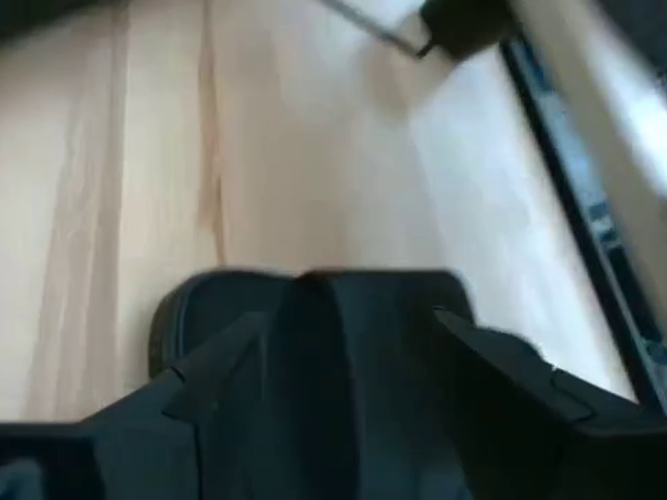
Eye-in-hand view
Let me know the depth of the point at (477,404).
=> It's roughly 0.082 m from the lens.
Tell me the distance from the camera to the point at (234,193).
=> Somewhere near 0.220 m.
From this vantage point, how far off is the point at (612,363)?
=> 0.517 m.
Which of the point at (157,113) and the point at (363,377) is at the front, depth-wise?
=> The point at (363,377) is in front.
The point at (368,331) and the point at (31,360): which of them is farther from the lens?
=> The farther one is the point at (368,331).
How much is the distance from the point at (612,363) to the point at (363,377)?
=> 0.468 m or so.
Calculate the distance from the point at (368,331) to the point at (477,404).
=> Best guess: 0.095 m.
